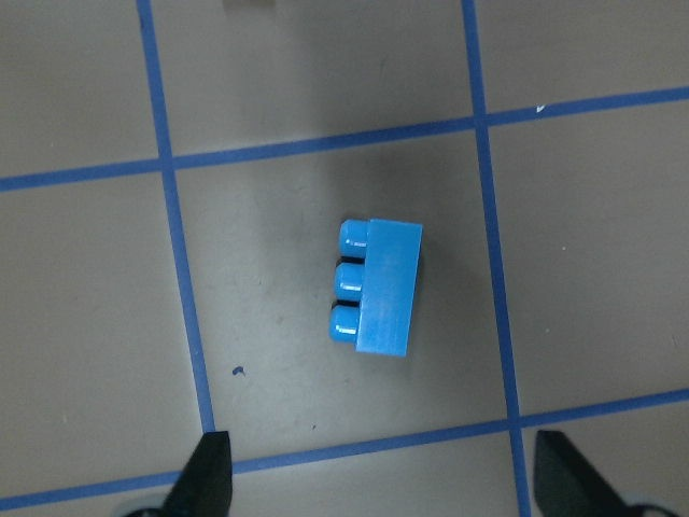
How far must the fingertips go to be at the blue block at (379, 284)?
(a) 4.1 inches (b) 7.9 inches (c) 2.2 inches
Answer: (b)
